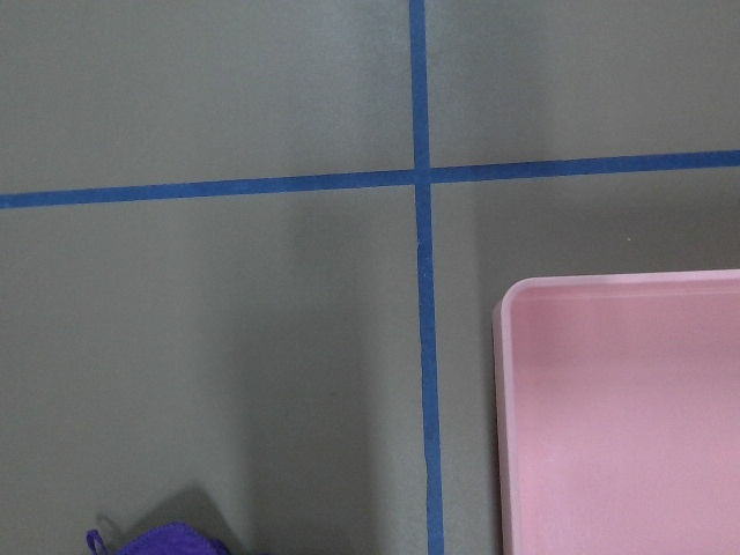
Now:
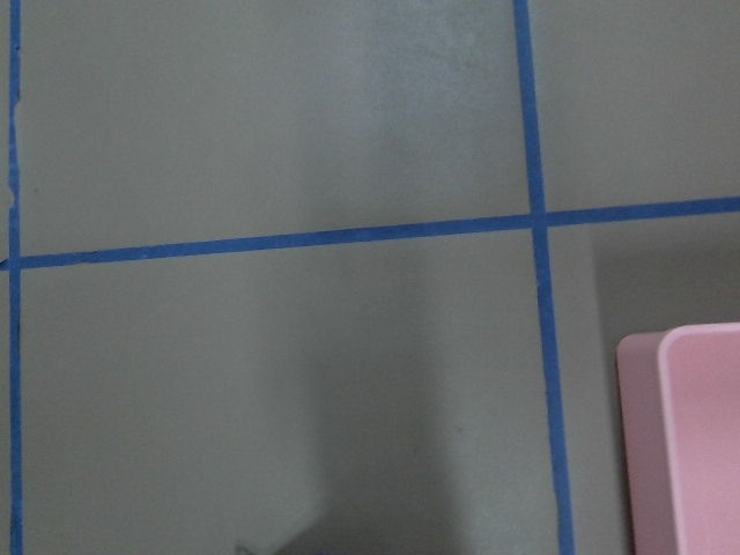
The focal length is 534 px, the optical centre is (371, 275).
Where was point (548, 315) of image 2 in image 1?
[427, 274]
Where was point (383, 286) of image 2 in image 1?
[261, 240]
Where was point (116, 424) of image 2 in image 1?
out of view
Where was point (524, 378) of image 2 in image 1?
[400, 339]
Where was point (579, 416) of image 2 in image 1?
[454, 378]
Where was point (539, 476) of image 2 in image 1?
[411, 438]
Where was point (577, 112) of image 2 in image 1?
[465, 65]
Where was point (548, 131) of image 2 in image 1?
[436, 84]
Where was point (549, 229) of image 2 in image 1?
[432, 186]
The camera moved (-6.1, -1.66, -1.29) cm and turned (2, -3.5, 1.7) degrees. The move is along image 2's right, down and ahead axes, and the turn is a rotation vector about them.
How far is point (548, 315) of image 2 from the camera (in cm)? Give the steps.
Same point in image 1: (427, 274)
Lens distortion: small
Corrected for the turn = (427, 274) rotated by (-2, 3.5, -1.7) degrees = (460, 291)
Parallax in x = 460 − 548 = -88 px
Pixels from centre = 460 − 371 = 89 px
Depth = (focal length × move right − pixels from centre × move ahead) ÷ parallax = (534 × (-6.1) − 89 × (-1.29)) ÷ (-88) = (-3257.4 − (-114.81)) ÷ (-88) = -3142.59 ÷ (-88) = 35.7 cm
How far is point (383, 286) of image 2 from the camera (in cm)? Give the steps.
Same point in image 1: (261, 240)
Lens distortion: small
Corrected for the turn = (261, 240) rotated by (-2, 3.5, -1.7) degrees = (294, 262)
Parallax in x = 294 − 383 = -89 px
Pixels from centre = 294 − 371 = -77 px
Depth = (focal length × move right − pixels from centre × move ahead) ÷ parallax = (534 × (-6.1) − (-77) × (-1.29)) ÷ (-89) = (-3257.4 − 99.33) ÷ (-89) = -3356.73 ÷ (-89) = 37.7 cm
